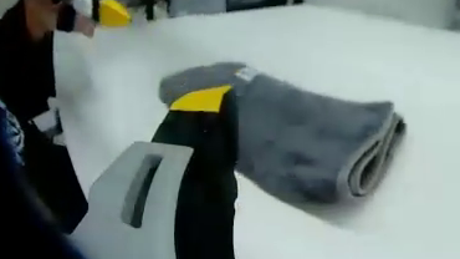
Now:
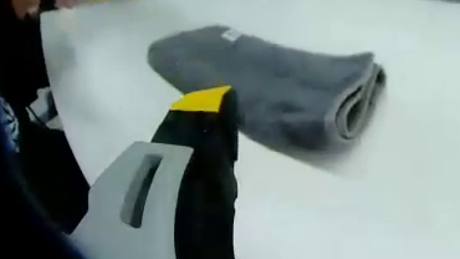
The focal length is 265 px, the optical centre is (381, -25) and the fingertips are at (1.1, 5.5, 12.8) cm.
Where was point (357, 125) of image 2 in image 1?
[370, 182]
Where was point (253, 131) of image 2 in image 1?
[263, 181]
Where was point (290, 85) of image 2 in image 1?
[304, 134]
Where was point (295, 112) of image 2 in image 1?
[307, 165]
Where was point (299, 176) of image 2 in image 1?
[308, 229]
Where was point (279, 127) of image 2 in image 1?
[290, 182]
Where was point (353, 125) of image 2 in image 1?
[367, 182]
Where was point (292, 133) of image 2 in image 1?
[304, 189]
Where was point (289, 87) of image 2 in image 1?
[303, 137]
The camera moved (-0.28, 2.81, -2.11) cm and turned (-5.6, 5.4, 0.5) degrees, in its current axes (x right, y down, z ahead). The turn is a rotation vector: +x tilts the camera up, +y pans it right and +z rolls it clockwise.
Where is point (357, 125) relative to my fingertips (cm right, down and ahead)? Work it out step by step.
Same point in image 1: (370, 182)
Lens distortion: too large to triangulate
Estimated depth ~ 24.8 cm
Right of the camera ~ -2.6 cm
Down from the camera ~ 15.8 cm
From the fingertips = (right, down, depth) - fingertips = (-2.6, 15.8, 24.8) - (1.1, 5.5, 12.8) = (-3.7, 10.3, 12.0) cm
Between the fingers? no
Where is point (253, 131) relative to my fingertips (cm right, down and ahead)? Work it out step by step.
Same point in image 1: (263, 181)
Lens distortion: too large to triangulate
Estimated depth ~ 21.3 cm
Right of the camera ~ -13.1 cm
Down from the camera ~ 15.9 cm
From the fingertips = (right, down, depth) - fingertips = (-13.1, 15.9, 21.3) - (1.1, 5.5, 12.8) = (-14.2, 10.4, 8.5) cm
Between the fingers? no
